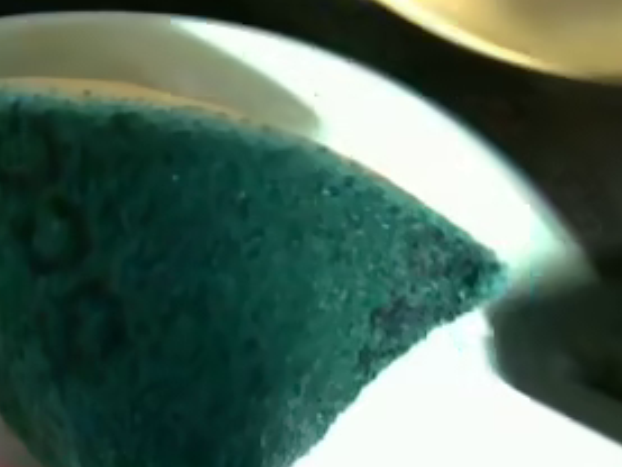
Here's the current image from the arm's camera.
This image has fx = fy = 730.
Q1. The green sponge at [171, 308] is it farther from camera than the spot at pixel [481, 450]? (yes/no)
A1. No

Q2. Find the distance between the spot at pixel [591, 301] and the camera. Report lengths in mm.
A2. 136 millimetres

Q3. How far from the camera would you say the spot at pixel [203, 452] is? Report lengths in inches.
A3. 3 inches

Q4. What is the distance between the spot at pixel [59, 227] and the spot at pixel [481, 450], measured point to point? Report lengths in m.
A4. 0.10 metres

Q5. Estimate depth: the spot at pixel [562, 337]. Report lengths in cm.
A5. 14 centimetres

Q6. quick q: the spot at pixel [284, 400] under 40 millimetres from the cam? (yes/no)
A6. No

